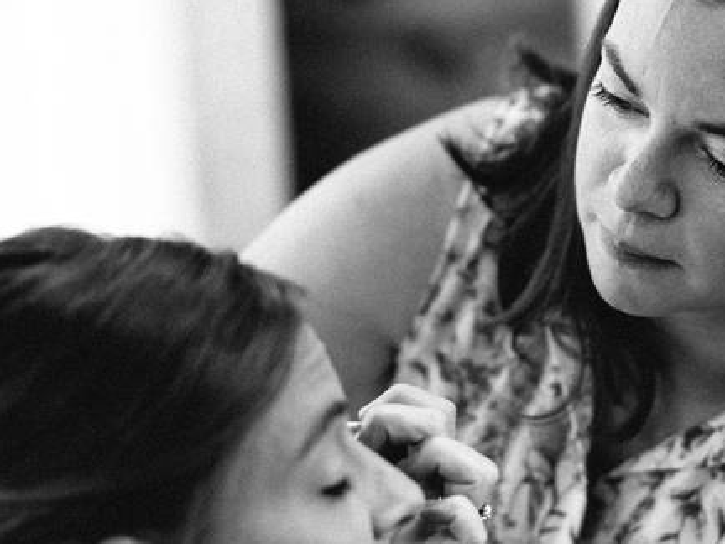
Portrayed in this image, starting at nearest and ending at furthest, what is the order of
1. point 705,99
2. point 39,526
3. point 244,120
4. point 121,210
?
point 39,526 → point 705,99 → point 121,210 → point 244,120

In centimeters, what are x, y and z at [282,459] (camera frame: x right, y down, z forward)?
(-4, 11, 102)

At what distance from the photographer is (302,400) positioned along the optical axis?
103cm

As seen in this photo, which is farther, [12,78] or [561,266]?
[12,78]

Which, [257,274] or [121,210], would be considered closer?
[257,274]

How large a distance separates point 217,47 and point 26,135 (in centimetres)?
112

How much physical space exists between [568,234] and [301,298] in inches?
15.0

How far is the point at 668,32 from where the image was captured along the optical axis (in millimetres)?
1199

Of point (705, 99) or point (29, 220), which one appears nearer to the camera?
point (705, 99)

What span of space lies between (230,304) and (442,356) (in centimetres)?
52

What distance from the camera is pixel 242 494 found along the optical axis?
1005mm

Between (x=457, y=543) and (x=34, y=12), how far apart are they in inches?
55.7

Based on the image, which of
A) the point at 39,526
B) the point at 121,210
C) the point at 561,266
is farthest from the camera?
the point at 121,210

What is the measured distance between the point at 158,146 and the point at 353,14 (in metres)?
0.63

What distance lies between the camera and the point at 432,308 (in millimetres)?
1505

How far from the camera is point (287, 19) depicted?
3.44 m

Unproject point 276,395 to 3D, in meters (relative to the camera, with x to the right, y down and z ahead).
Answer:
(-0.05, 0.07, 1.02)

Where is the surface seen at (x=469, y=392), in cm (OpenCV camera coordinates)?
(9, 10, 150)

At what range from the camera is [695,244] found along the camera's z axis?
1.23m

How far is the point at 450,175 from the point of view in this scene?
1525 millimetres

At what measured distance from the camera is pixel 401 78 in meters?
3.42

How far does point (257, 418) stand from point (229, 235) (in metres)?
2.39

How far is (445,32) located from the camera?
11.2 feet
